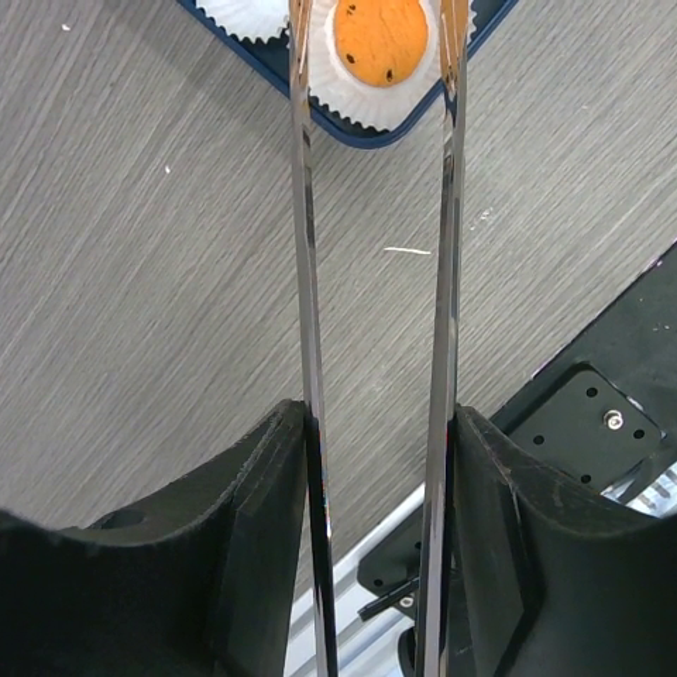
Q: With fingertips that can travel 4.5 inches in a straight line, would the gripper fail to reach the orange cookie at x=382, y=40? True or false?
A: True.
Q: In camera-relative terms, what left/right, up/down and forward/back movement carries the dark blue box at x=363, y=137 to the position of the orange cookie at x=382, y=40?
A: 0.3 inches to the right, then 2.1 inches up, then 0.9 inches forward.
